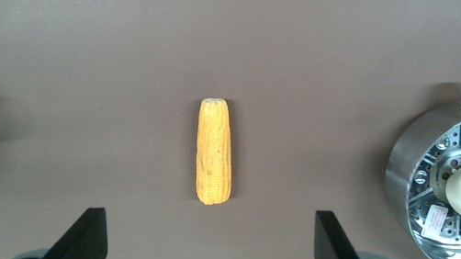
Prompt: the corn, width
(1) 1.6 cm (2) 0.9 cm (3) 2.8 cm (4) 4.8 cm
Response: 4

Prompt: How far does the corn lie from the point of view of this shot?
(1) 27.9 cm (2) 15.5 cm (3) 50.4 cm
Response: 3

Prompt: Longest visible extent of the corn?
(1) 15.5 cm (2) 100.3 cm (3) 53.8 cm (4) 28.9 cm
Response: 1

